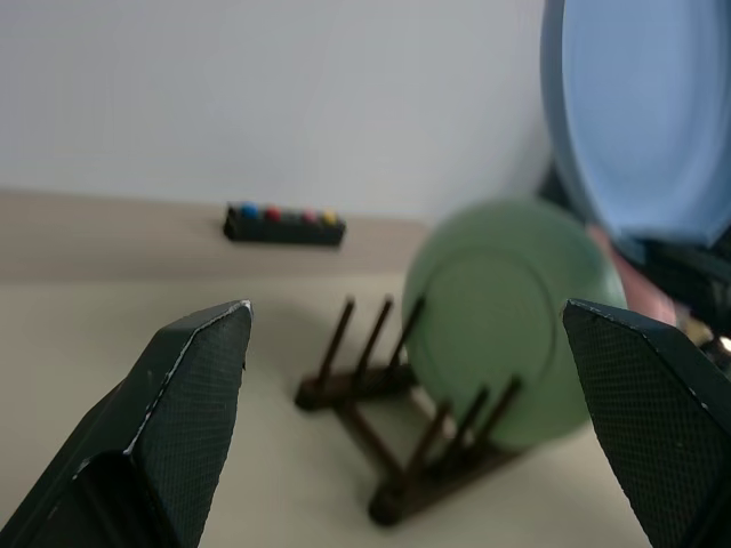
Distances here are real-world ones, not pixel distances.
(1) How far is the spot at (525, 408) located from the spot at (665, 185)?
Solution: 6.5 inches.
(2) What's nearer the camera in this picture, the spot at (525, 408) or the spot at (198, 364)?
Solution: The spot at (198, 364).
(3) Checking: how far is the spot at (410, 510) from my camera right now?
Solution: 10.1 inches.
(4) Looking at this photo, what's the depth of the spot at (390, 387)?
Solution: 13.5 inches.
